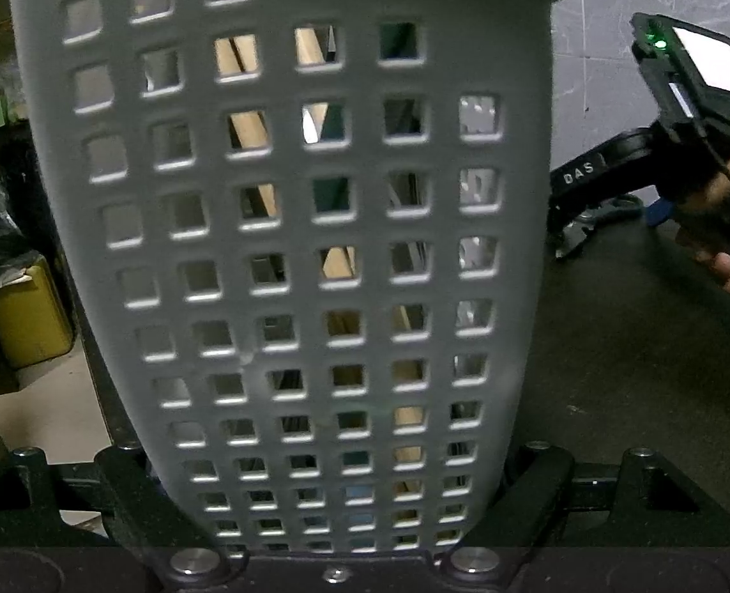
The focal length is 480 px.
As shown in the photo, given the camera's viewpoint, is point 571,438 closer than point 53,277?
Yes

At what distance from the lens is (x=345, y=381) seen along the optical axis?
7.8 cm

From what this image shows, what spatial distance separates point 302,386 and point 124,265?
0.03m

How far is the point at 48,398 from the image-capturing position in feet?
4.22

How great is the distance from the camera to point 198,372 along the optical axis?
7.2cm

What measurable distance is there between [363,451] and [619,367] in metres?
0.17

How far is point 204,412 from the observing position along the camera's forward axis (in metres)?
0.08

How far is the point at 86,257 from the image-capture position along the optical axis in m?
0.06

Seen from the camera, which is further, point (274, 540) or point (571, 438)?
point (571, 438)

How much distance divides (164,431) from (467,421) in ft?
0.18

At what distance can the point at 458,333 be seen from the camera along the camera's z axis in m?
0.07

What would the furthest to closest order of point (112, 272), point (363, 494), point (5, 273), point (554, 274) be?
1. point (5, 273)
2. point (554, 274)
3. point (363, 494)
4. point (112, 272)

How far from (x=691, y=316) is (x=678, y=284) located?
0.05 m

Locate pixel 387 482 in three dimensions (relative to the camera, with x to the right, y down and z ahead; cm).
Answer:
(0.5, 3.6, 8.9)

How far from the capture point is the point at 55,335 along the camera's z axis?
1.46 m

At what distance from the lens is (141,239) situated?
6.2 centimetres

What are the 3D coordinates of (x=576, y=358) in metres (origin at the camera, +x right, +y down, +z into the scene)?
(0.104, 0.030, 0.219)
